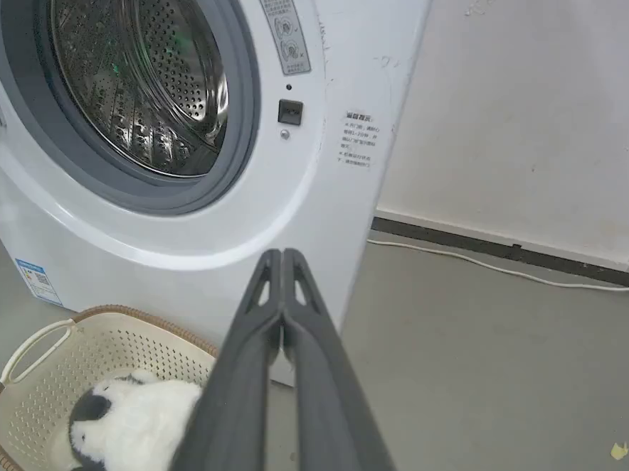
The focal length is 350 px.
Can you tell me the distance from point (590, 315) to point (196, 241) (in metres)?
0.879

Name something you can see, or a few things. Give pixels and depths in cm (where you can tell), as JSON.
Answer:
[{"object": "washing machine", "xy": [190, 228], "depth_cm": 44.6}, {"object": "white cable", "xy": [504, 271]}, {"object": "cream basket", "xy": [33, 406], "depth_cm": 43.8}]

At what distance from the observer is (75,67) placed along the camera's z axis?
46.0cm

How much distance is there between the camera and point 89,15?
0.458 metres

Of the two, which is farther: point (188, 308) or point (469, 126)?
point (469, 126)

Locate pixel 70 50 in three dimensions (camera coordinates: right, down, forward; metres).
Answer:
(-0.344, -0.263, 0.448)

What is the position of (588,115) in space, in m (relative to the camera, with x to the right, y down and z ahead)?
(0.540, -0.238, 0.738)

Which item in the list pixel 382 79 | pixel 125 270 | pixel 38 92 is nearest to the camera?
pixel 382 79

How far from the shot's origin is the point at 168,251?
480 mm

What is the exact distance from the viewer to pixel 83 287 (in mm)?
567

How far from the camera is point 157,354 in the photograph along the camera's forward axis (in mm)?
539

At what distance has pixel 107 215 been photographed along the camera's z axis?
1.545 ft

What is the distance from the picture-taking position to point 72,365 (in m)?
0.496

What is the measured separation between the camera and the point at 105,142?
49.7 centimetres

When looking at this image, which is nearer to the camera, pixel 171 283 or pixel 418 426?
pixel 171 283

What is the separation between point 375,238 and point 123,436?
732 mm

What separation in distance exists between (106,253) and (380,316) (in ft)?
1.800
